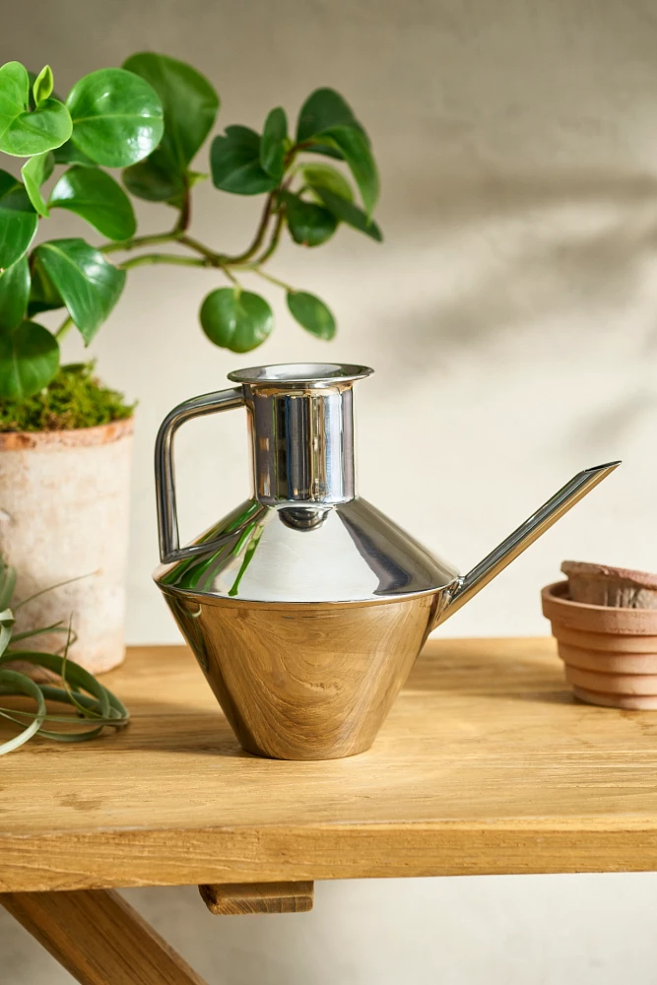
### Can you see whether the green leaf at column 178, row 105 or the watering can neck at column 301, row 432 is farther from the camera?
green leaf

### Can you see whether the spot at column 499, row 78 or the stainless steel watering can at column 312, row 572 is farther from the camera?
spot at column 499, row 78

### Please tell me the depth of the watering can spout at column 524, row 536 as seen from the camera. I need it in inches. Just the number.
36.6

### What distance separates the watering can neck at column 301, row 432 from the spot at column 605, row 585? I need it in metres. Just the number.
0.229

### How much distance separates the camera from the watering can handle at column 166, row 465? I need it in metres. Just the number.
0.961

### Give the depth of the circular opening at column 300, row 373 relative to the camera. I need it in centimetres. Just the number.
94.9

